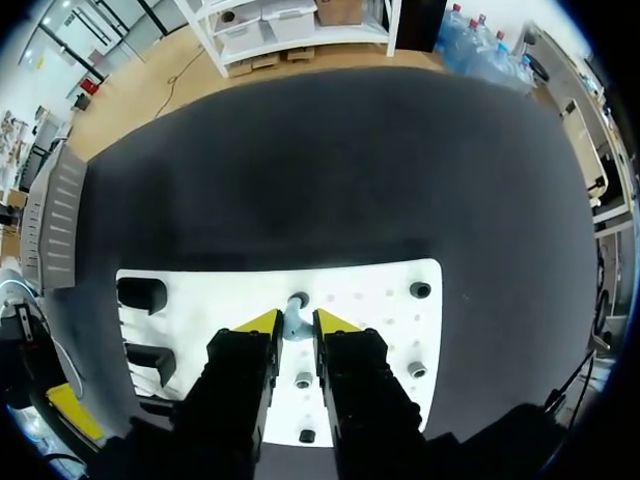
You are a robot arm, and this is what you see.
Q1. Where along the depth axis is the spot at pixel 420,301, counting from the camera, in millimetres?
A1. 136

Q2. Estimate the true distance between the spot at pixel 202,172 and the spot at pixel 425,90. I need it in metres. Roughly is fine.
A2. 0.23

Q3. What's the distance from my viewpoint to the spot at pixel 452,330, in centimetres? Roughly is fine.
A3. 14

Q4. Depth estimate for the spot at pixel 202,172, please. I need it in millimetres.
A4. 168

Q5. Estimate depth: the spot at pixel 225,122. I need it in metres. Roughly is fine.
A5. 0.17

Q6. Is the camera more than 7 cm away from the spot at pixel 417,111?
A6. Yes.

